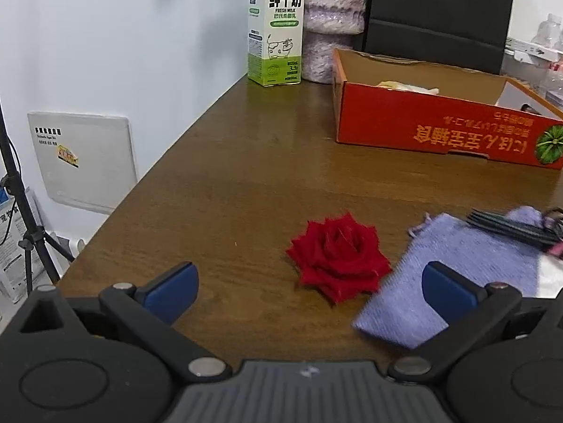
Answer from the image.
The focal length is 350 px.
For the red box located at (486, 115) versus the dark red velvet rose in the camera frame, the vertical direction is up.
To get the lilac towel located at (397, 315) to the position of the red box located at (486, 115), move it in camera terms 0.152 m right, 0.150 m up and 0.178 m forward.
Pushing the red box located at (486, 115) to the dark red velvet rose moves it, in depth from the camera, closer
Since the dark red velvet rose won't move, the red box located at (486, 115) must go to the left in the image to meet it.
